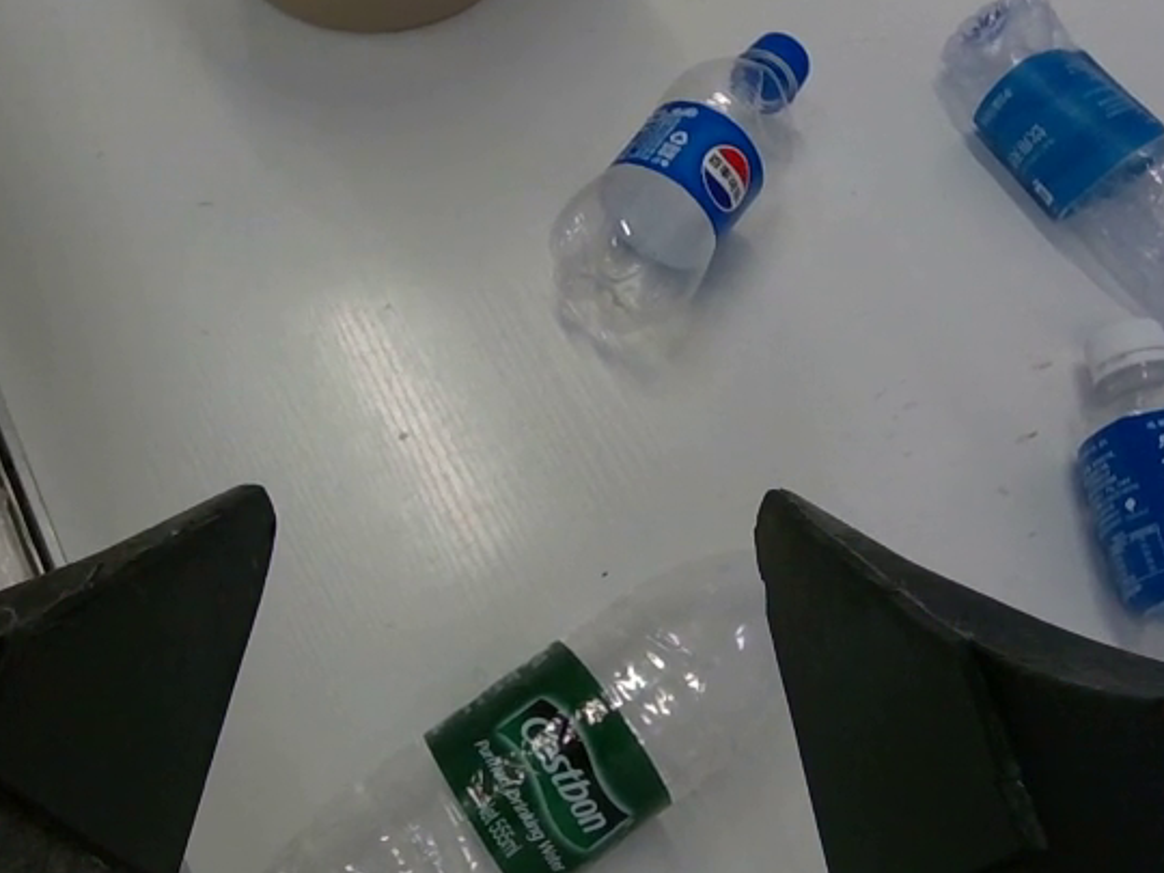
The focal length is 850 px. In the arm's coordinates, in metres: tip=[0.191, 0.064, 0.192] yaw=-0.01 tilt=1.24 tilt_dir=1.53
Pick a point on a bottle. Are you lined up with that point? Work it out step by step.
Bottle: pixel (602, 731)
Going straight down, the gripper lands at: (493, 626)
Error right in the image ≈ 0.033 m
Error up in the image ≈ -0.038 m
Image right, in the arm's axes = (cos(yaw), sin(yaw)) = (cos(-0.01), sin(-0.01)) = (1.000, -0.010)
Image up, in the arm's axes = (-sin(yaw), cos(yaw)) = (0.010, 1.000)
Move = error right × image right + error up × image up = 0.033 × (1.000, -0.010) + (-0.038) × (0.010, 1.000) = (0.033, -0.038) m
Goal = tip + move = (0.191, 0.064) + (0.033, -0.038) = (0.224, 0.026) m
Length of the move = √(0.033² + (-0.038)²) = 0.050 m
Lined up (within 0.02 m)? 0.050 ≥ 0.02, so no
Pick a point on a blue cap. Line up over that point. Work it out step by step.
Blue cap: pixel (779, 46)
Going straight down, the gripper lands at: (493, 626)
Error right in the image ≈ 0.121 m
Error up in the image ≈ 0.248 m
Image right, in the arm's axes = (cos(yaw), sin(yaw)) = (cos(-0.01), sin(-0.01)) = (1.000, -0.010)
Image up, in the arm's axes = (-sin(yaw), cos(yaw)) = (0.010, 1.000)
Move = error right × image right + error up × image up = 0.121 × (1.000, -0.010) + 0.248 × (0.010, 1.000) = (0.123, 0.247) m
Goal = tip + move = (0.191, 0.064) + (0.123, 0.247) = (0.314, 0.311) m
Length of the move = √(0.123² + 0.247²) = 0.276 m
Lined up before the move (within 0.02 m)? 0.276 ≥ 0.02, so no
